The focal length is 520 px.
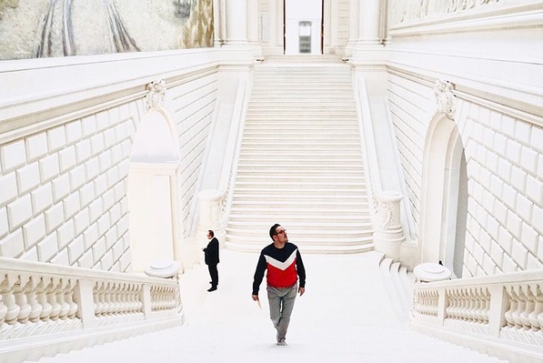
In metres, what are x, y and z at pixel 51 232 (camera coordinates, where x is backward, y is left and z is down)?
(-6.11, 2.59, 0.60)

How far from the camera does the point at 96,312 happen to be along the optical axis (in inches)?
218

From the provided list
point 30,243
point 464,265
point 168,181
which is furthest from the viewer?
point 168,181

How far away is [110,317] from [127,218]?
294 cm

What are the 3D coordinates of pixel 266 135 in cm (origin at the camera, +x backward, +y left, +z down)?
(-1572, 14, -142)

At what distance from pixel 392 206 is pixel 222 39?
9041mm

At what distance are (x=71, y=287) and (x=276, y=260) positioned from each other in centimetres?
201

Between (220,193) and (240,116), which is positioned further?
(240,116)

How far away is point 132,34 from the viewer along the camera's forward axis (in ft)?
28.1

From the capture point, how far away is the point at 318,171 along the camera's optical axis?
14.4 meters

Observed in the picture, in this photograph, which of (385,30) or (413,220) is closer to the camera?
(413,220)

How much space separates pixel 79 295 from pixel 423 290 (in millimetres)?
5095

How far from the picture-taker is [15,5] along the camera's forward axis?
5.15 metres

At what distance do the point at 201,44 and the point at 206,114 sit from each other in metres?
2.01

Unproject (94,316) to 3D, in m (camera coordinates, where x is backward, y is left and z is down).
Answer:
(-5.41, 1.83, 1.39)

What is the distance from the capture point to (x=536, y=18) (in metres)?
5.80

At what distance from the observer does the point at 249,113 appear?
54.0ft

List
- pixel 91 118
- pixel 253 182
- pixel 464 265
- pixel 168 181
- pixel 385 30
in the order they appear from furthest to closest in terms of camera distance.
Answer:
pixel 385 30 → pixel 253 182 → pixel 168 181 → pixel 464 265 → pixel 91 118

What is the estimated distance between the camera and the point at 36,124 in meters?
5.61

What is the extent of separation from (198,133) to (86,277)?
923cm

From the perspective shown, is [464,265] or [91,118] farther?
[464,265]

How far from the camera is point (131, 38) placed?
335 inches

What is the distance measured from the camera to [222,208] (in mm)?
12799
